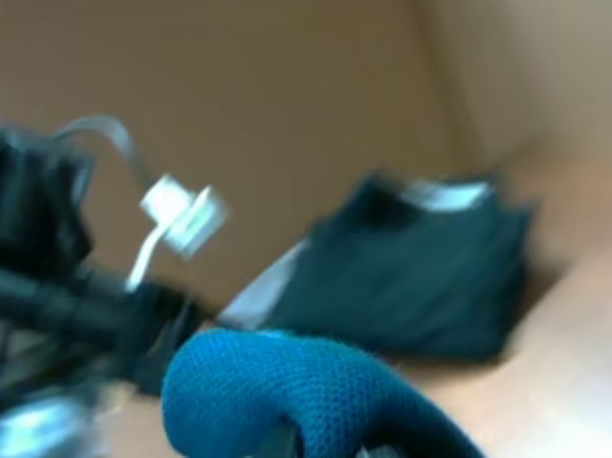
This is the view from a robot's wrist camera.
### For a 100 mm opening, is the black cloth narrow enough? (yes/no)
No.

